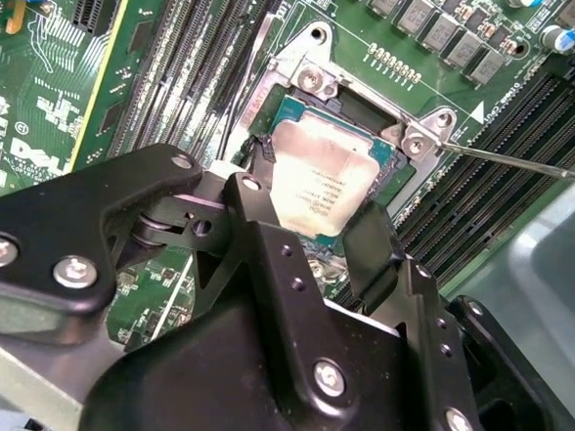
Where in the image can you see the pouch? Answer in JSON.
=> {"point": null}
